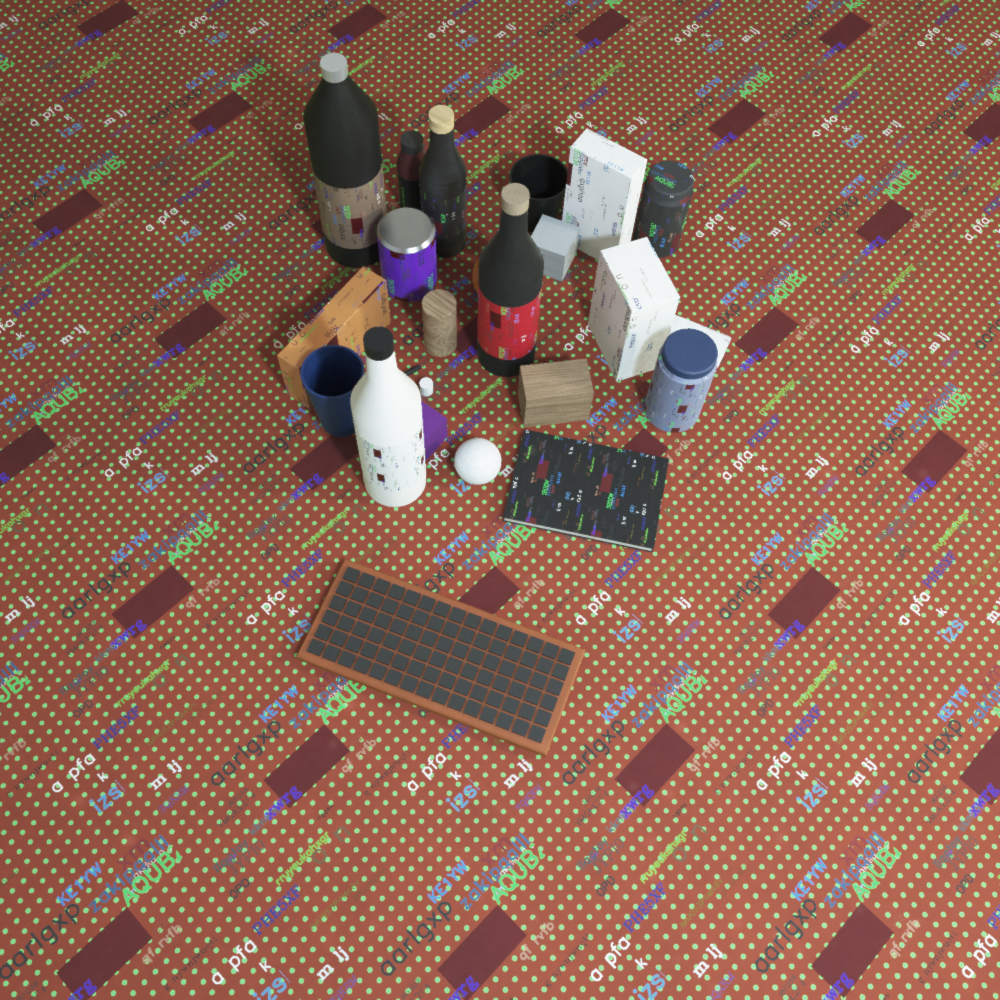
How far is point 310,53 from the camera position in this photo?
1685 millimetres

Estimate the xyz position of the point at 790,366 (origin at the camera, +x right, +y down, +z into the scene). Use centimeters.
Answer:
(38.1, -17.5, 145.8)

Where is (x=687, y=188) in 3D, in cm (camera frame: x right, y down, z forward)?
(23.9, -39.8, 142.0)

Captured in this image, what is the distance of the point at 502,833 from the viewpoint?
1184 millimetres

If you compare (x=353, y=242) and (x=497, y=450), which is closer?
(x=497, y=450)

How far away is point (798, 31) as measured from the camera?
1.74 metres

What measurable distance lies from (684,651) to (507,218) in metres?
0.53

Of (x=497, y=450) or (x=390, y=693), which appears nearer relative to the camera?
(x=390, y=693)

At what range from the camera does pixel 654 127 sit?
1.64 m

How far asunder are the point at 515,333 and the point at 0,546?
66.2 centimetres

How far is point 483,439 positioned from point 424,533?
134mm

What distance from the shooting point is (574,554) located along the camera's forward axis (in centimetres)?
133.0

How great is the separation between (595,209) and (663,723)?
663 mm

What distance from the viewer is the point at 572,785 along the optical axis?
1.21 m

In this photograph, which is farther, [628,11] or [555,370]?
[628,11]

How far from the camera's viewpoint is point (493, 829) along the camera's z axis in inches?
46.66

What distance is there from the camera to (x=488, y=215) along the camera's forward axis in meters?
1.55
